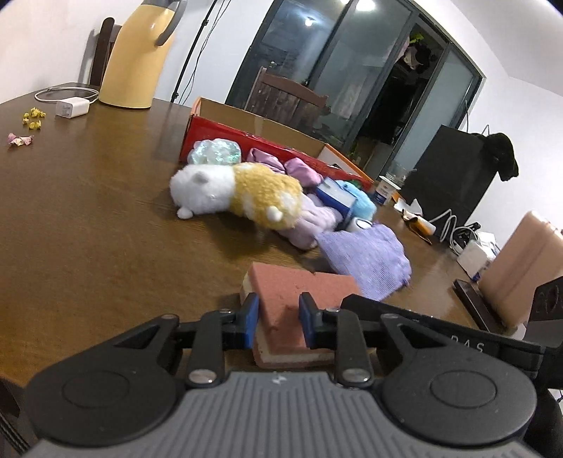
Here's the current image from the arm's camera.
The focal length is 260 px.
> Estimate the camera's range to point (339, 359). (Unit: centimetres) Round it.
7 cm
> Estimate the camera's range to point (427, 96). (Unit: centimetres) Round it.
207 cm
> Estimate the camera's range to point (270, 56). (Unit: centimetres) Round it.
177 cm
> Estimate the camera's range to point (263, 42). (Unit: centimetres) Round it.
168 cm
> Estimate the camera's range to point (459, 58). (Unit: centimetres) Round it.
182 cm
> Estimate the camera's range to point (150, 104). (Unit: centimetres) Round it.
52 cm
